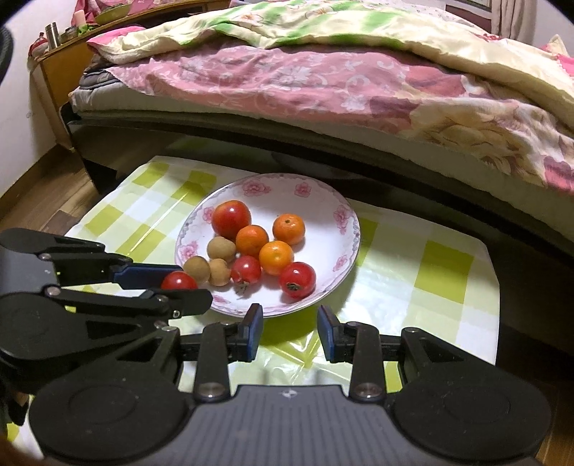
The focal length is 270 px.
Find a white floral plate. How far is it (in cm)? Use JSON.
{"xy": [323, 204], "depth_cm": 29.1}
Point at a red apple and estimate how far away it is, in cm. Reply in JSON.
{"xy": [231, 219], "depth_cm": 26.4}
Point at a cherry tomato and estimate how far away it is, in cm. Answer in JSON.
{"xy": [178, 280], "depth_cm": 17.2}
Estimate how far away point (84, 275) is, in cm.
13.2
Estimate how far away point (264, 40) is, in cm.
27.0
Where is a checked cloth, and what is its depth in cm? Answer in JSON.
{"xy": [431, 280], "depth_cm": 23.9}
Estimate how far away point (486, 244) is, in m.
0.237
